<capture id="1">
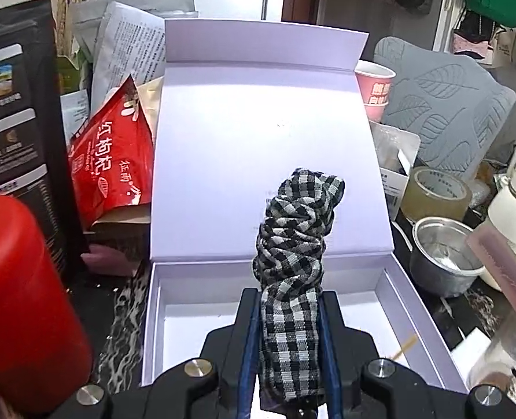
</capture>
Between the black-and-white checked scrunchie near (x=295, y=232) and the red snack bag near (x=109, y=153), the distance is 27.1 cm.
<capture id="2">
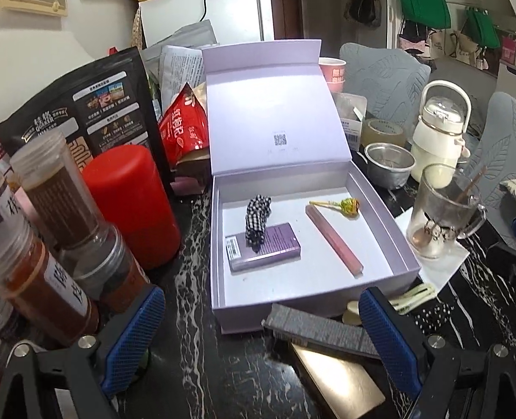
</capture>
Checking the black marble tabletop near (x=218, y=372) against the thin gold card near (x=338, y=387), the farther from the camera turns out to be the black marble tabletop.
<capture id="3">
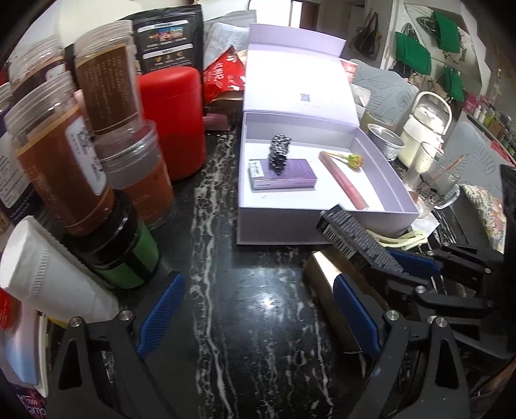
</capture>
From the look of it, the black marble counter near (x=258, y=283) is 18.8 cm from the camera.
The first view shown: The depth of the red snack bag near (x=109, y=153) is 32.7 cm.
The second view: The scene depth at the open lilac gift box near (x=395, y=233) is 28.4 cm.
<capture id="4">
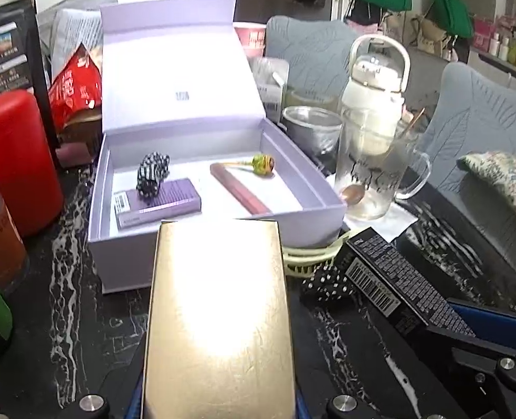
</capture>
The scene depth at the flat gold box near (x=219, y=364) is 8.1 cm.
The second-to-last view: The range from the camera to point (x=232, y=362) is 13.8 cm.
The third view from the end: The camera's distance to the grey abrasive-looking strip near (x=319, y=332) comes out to 19.8 cm.
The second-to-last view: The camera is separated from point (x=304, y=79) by 31.5 cm.
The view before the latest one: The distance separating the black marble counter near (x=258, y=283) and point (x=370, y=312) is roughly 13.0 cm.
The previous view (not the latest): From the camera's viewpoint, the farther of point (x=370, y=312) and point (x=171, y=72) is point (x=171, y=72).
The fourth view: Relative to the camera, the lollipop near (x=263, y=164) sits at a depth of 40.2 cm.
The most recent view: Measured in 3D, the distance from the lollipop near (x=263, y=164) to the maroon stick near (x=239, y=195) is 6.4 cm.
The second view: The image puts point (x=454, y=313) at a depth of 23.3 cm.
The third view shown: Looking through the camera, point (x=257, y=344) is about 15.0 cm away.
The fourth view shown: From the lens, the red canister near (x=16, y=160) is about 25.1 cm away.
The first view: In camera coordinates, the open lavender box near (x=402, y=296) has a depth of 29.7 cm.
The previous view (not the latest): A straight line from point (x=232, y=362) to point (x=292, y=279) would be 10.2 cm long.
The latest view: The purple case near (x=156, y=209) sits 31.9 cm from the camera.
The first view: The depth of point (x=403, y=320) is 29.2 cm.
